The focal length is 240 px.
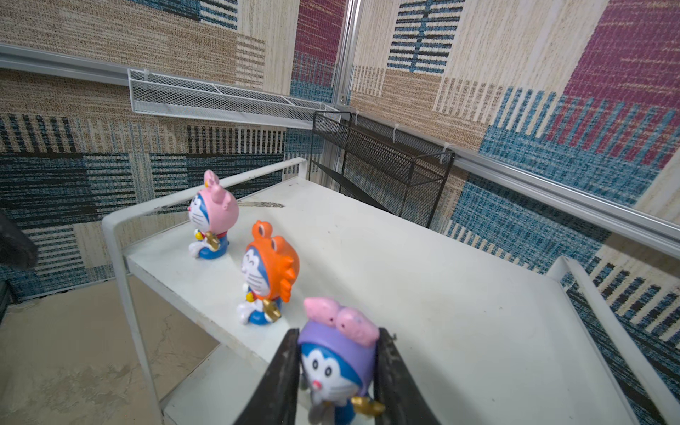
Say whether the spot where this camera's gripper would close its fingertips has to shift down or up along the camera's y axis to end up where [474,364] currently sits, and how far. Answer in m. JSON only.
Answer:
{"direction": "down", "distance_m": 0.029}

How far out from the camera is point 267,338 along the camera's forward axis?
0.121 metres

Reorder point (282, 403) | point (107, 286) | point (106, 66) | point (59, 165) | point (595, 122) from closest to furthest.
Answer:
point (282, 403)
point (595, 122)
point (106, 66)
point (59, 165)
point (107, 286)

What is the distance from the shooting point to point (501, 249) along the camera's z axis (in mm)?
458

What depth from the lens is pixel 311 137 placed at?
0.747 m

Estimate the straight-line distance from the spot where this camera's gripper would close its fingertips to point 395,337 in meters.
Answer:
0.050

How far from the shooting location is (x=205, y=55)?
50.4cm

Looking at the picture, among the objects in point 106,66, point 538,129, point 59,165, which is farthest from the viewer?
point 59,165

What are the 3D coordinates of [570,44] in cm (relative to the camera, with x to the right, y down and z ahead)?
(33.1, -21.8, 33.8)

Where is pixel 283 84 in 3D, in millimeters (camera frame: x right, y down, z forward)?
(-139, -305, 624)

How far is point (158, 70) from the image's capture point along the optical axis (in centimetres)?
46.9

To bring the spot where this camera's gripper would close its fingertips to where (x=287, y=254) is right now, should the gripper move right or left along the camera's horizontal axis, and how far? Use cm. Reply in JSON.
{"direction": "left", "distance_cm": 2.2}

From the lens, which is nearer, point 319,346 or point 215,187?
point 319,346

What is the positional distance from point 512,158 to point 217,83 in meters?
0.612

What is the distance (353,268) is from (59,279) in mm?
718

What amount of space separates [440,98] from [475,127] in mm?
95

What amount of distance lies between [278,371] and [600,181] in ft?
1.583

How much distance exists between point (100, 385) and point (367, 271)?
1.559 feet

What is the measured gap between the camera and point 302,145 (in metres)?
0.741

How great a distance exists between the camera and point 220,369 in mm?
263

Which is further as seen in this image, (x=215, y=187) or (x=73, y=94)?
(x=73, y=94)

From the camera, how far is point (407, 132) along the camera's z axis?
1.730 ft

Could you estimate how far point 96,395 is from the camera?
35.4 centimetres

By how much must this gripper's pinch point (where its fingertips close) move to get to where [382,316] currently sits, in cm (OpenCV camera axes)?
(2.9, 1.1, 5.2)

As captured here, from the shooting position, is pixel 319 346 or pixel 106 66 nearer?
pixel 319 346

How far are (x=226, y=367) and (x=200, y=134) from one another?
486mm

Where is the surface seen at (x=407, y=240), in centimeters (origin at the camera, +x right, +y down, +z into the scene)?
(6.7, 2.8, 22.9)
